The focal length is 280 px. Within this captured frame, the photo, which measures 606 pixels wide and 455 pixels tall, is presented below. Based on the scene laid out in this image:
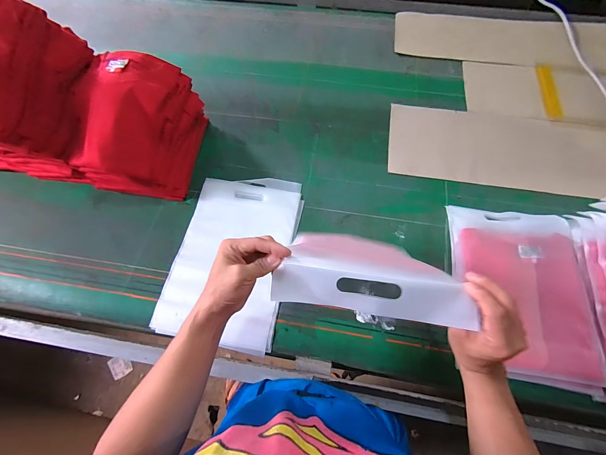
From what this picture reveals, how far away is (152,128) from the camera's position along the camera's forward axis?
1.952 feet

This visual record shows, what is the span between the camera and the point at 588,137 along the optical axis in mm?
779

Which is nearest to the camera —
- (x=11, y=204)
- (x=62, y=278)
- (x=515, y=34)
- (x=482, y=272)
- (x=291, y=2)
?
(x=482, y=272)

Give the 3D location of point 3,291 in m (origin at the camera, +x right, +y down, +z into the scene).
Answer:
(-0.654, 0.140, 0.616)

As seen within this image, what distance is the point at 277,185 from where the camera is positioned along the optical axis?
732 mm

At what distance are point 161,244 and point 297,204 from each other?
0.329 metres

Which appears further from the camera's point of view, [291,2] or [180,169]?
[291,2]

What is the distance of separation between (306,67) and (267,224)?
0.581m

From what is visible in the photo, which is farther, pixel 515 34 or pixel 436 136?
pixel 515 34

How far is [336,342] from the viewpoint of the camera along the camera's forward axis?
22.75 inches

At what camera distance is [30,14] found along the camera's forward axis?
52.5 cm

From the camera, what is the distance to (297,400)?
16.50 inches

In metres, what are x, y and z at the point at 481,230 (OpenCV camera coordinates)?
(0.385, 0.006, 0.611)

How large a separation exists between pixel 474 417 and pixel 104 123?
81.3 cm

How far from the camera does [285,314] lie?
590 millimetres

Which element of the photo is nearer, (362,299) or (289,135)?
(362,299)

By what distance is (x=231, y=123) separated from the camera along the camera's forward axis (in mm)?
810

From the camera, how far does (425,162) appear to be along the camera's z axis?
0.751m

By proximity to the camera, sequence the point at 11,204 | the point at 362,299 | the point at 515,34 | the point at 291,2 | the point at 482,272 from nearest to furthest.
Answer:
the point at 362,299
the point at 482,272
the point at 11,204
the point at 515,34
the point at 291,2

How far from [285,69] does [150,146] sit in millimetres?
542

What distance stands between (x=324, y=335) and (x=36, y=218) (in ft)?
2.436

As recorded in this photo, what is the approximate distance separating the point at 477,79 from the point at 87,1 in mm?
1360

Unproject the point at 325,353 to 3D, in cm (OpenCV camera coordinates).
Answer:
(4.5, 25.4, 57.3)
